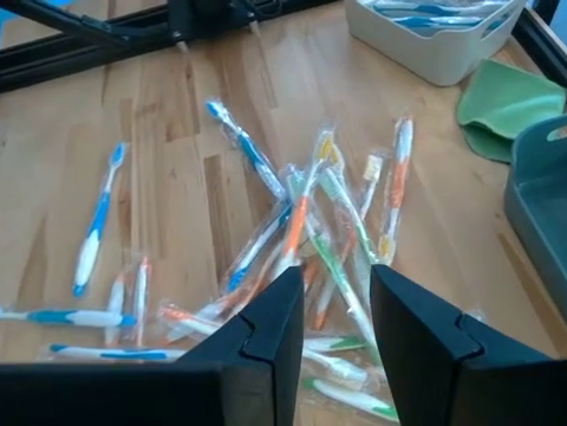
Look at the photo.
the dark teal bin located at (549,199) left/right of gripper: right
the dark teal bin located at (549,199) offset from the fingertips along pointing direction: 9.6 inches
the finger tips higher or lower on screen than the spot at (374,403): higher
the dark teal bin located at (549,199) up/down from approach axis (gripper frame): down by 2.3 inches
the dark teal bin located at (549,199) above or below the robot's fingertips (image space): above
